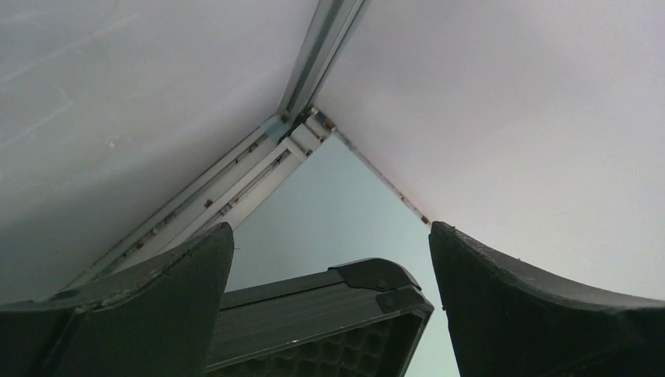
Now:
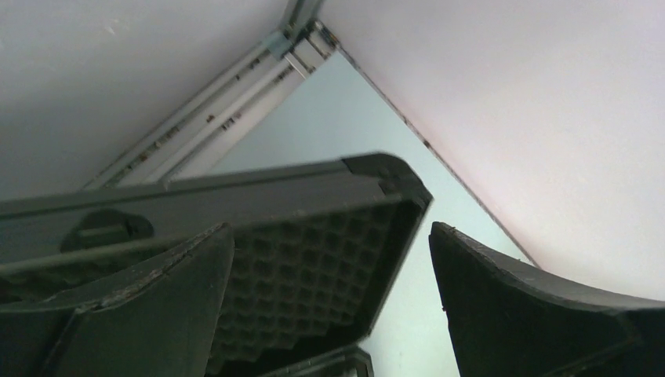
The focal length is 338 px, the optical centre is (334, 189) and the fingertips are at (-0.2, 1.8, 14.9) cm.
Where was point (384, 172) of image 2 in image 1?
[381, 284]
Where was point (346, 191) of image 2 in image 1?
[343, 311]
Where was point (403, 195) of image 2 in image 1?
[402, 311]
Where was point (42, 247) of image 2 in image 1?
out of view
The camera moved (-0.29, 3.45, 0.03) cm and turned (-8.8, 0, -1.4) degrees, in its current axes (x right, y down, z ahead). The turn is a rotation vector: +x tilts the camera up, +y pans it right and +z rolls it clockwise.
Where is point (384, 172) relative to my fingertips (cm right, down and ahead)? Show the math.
Same point in image 1: (381, 284)
Lens distortion: small
Corrected for the turn = (381, 284) rotated by (8.8, 0, 1.4) degrees = (378, 231)
Parallax in y = 231 − 172 = 59 px
Pixels from centre = 231 − 189 = 42 px
Depth = (focal length × move down − pixels from centre × move ahead) / parallax = (338 × 3.45 − 42 × 0.03) / 59 = (1166.1 − 1.26) / 59 = 1164.84 / 59 = 19.7 cm
Right of the camera = (x − centre x) × depth / focal length = (384 − 334) × 19.7 / 338 = 2.9 cm
Down from the camera = (y − centre y) × depth / focal length = (172 − 189) × 19.7 / 338 = -1.0 cm
From the fingertips = (right, down, depth) − fingertips = (2.9, -1.0, 19.7) − (-0.2, 1.8, 14.9) = (3.1, -2.8, 4.8) cm
Between the fingers? no
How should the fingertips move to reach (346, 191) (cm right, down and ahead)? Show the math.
Same point in image 1: (343, 311)
Lens distortion: small
Corrected for the turn = (343, 311) rotated by (8.8, 0, 1.4) degrees = (340, 255)
Parallax in y = 255 − 191 = 64 px
Pixels from centre = 255 − 189 = 66 px
Depth = (focal length × move down − pixels from centre × move ahead) / parallax = (338 × 3.45 − 66 × 0.03) / 64 = (1166.1 − 1.98) / 64 = 1164.12 / 64 = 18.2 cm
Right of the camera = (x − centre x) × depth / focal length = (346 − 334) × 18.2 / 338 = 0.6 cm
Down from the camera = (y − centre y) × depth / focal length = (191 − 189) × 18.2 / 338 = 0.1 cm
From the fingertips = (right, down, depth) − fingertips = (0.6, 0.1, 18.2) − (-0.2, 1.8, 14.9) = (0.8, -1.7, 3.3) cm
Between the fingers? no
